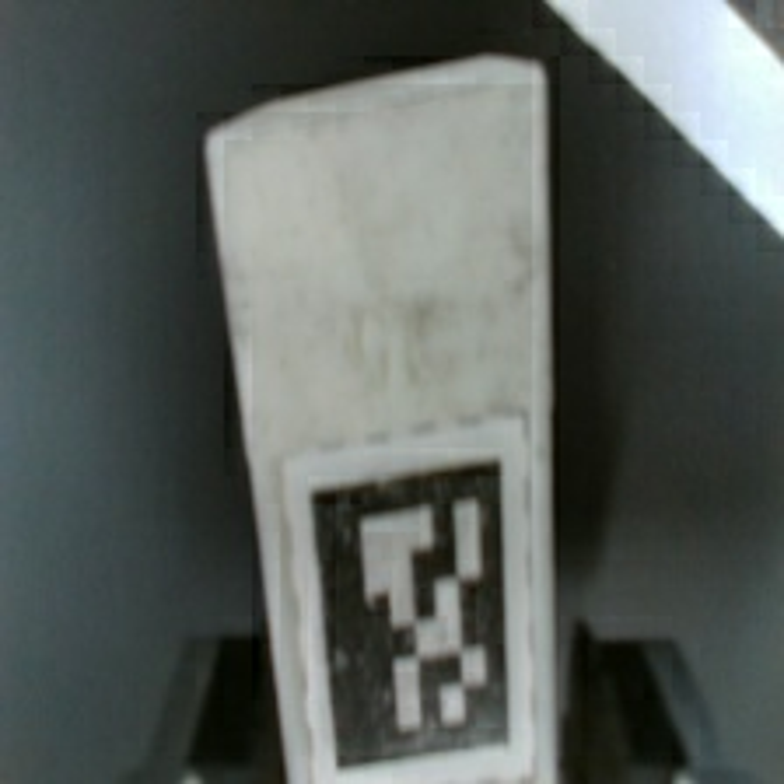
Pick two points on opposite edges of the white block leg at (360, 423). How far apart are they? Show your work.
Actual size ≈ 3.4 cm
Edge pixels: (243, 425), (551, 421)
Size in pixels = √((551 - 243)² + (425 - 421)²) = 308 px
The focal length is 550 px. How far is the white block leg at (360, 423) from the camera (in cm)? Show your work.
Depth = focal length × actual size / size in pixels = 550 × 3.4 / 308 = 6.1 cm
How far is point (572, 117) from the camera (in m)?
0.082
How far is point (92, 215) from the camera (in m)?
0.084
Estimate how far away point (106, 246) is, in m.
0.085
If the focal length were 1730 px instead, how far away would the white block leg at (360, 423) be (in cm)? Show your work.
Depth = focal length × actual size / size in pixels = 1730 × 3.4 / 308 = 19.1 cm
